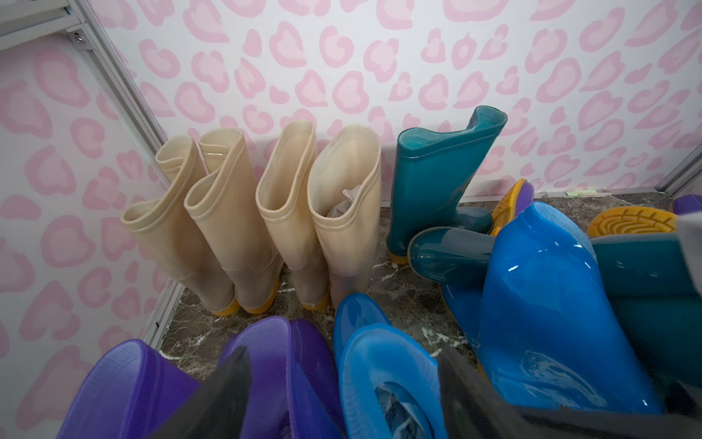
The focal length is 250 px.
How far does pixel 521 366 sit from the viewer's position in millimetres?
284

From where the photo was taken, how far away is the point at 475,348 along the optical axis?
1.123 feet

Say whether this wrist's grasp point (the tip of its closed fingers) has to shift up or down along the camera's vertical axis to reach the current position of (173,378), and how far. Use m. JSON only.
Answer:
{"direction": "down", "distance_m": 0.047}

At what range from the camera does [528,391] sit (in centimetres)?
29.3

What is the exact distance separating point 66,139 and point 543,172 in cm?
92.9

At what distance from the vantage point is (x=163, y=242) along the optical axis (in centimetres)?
26.6

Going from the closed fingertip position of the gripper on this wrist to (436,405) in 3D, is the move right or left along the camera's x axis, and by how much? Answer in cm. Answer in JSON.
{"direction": "right", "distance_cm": 5.4}

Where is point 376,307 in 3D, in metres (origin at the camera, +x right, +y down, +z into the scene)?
(0.048, 0.119, 0.351)

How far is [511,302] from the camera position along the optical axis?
253 mm

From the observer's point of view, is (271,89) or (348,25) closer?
(348,25)

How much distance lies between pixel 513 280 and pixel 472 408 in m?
0.225

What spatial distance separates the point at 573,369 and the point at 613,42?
1.690 feet

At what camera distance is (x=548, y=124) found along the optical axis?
51.6cm

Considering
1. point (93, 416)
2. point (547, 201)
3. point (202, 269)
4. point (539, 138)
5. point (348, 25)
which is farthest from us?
point (547, 201)

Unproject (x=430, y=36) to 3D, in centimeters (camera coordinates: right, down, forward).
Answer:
(14.5, -28.4, 40.8)

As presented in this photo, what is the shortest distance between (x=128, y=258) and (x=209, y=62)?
364mm

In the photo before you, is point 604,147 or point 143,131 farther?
point 604,147

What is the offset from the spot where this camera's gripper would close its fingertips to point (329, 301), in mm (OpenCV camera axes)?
(-24, 94, 360)

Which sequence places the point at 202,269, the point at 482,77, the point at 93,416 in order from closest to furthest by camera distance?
1. the point at 93,416
2. the point at 202,269
3. the point at 482,77

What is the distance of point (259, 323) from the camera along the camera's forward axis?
16.7cm

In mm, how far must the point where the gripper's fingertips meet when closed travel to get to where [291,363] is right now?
69

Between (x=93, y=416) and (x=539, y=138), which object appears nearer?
(x=93, y=416)

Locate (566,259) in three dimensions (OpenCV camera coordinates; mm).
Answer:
(197, 34, 216)

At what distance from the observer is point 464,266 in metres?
0.365

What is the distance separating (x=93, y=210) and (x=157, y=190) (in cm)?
13.7

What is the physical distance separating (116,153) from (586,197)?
1019mm

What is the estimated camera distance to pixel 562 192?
0.623 meters
